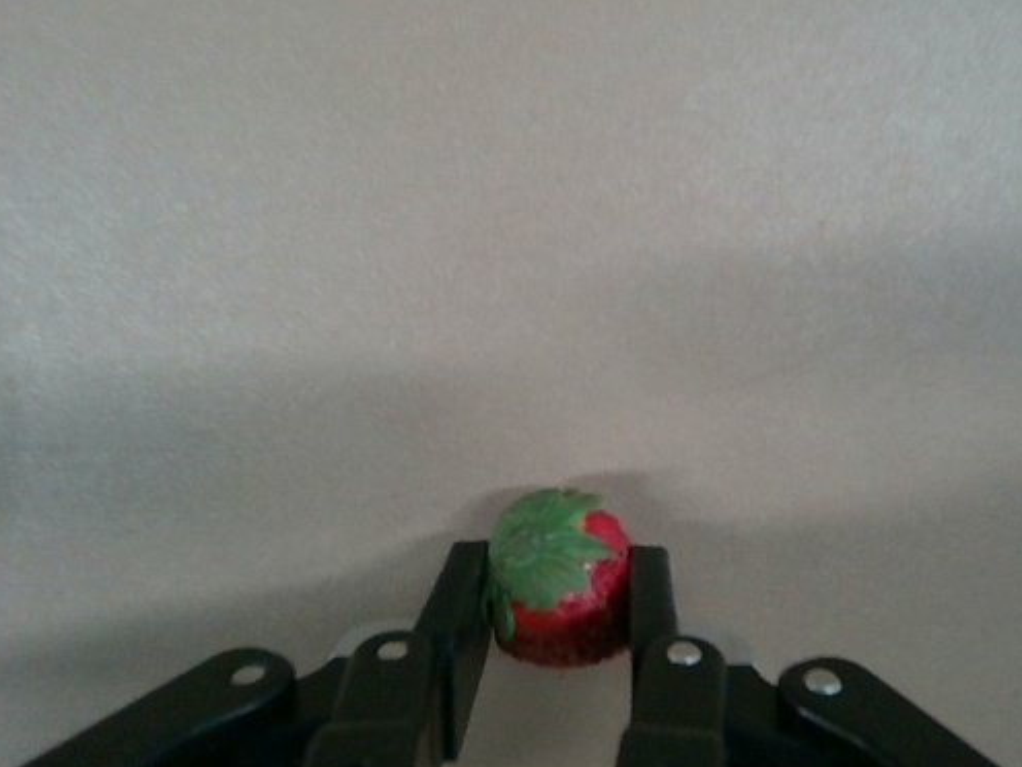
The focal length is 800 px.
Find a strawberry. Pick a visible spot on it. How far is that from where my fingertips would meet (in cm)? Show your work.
Where the fingertips would meet: at (558, 622), depth ≈ 16.4 cm
Strawberry: at (557, 549), depth ≈ 14.3 cm
Ahead = object depth − fingertip depth = 14.3 − 16.4 = -2.1 cm
Right of the fingertips ≈ 0.1 cm
Down from the fingertips ≈ -2.1 cm
Straight-line distance = √(ahead² + right² + down²) = √((-2.1)² + 0.1² + (-2.1)²) = 3.0 cm
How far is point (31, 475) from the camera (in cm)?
16.2
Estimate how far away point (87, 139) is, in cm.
16.0
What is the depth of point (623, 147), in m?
0.167
